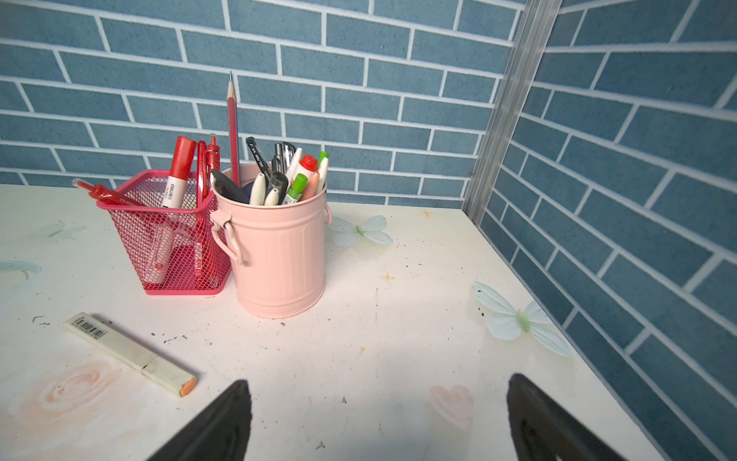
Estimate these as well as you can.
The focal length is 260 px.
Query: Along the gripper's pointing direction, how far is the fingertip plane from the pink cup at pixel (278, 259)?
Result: 13.0 centimeters.
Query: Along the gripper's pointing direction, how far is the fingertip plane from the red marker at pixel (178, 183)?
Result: 19.1 centimeters.
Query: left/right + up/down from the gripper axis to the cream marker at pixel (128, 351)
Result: Left by 19.9 centimeters, down by 8.1 centimeters.
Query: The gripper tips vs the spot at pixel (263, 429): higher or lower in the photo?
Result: Higher.
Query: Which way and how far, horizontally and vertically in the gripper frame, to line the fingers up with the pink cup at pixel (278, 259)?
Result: Left by 8.2 centimeters, down by 2.7 centimeters.
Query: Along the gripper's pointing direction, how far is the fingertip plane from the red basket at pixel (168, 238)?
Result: 14.9 centimeters.
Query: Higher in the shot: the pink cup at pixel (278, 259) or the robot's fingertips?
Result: The pink cup at pixel (278, 259).
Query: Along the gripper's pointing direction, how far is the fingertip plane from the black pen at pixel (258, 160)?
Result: 18.6 centimeters.
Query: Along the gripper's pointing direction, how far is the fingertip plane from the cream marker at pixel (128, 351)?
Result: 8.5 centimeters.
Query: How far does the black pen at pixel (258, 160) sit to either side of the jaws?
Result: Left by 10.9 centimeters.
